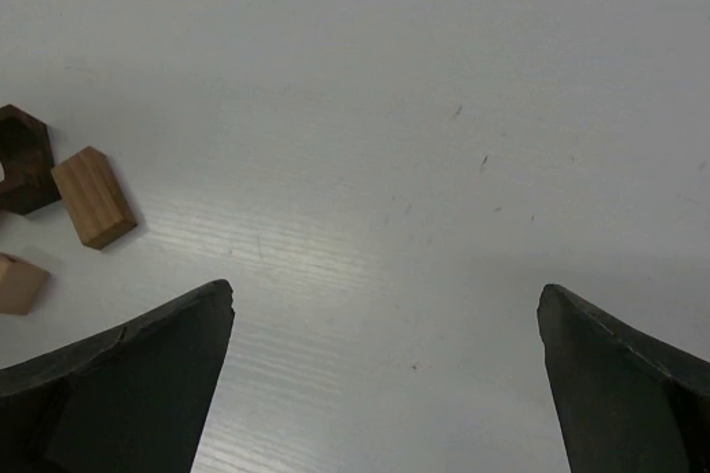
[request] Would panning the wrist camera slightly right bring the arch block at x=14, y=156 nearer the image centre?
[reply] no
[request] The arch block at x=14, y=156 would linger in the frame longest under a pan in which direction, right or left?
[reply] left
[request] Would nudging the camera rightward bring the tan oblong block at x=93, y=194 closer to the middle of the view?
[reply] no
